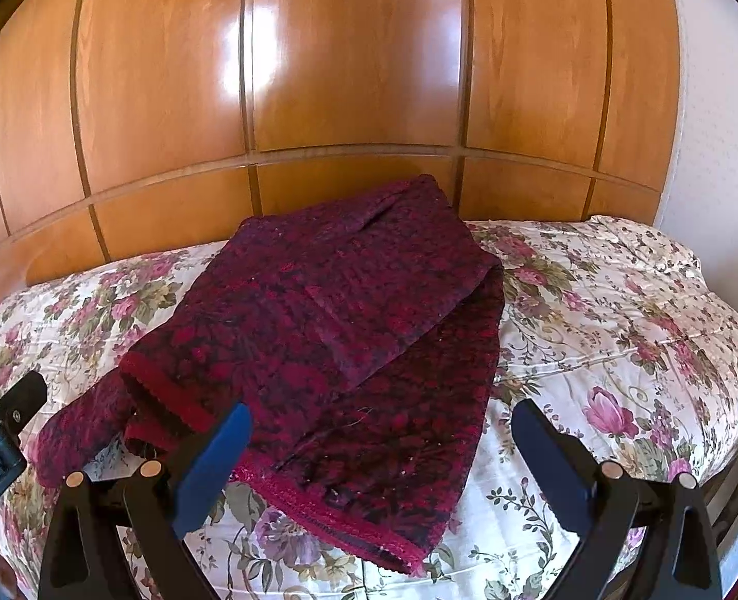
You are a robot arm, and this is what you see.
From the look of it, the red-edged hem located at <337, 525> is 5.7 inches from the camera.
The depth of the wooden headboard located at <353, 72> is 17.6 inches.
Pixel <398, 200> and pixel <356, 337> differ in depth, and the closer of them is pixel <356, 337>.
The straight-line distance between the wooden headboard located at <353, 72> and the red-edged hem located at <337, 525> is 23.6 inches.
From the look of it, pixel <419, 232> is 16.3 inches from the camera.
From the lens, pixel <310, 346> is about 8.4 inches away.
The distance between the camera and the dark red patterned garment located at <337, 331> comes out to 9.6 inches.
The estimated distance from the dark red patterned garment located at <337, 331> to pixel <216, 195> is 17.9 inches.
